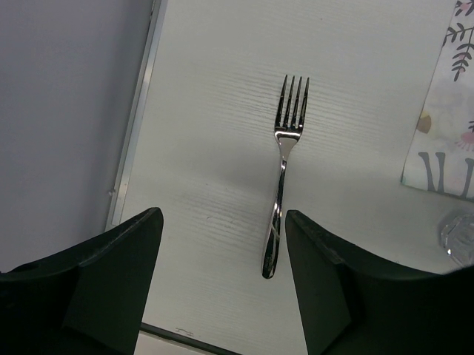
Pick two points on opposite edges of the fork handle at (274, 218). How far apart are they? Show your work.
Real span: about 12.0 cm
Endpoints: (267, 278), (282, 158)
Span in pixels = sqrt((282 - 267)^2 + (278 - 158)^2) = 121 px
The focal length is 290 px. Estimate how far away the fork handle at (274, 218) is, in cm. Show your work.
Depth = focal length * real span / span in pixels = 290 * 12.0 / 121 = 28.8 cm
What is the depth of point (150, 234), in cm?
13.3
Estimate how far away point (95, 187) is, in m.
0.304
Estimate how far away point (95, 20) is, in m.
0.238
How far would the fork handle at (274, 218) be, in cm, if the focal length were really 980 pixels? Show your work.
Depth = focal length * real span / span in pixels = 980 * 12.0 / 121 = 97.2 cm
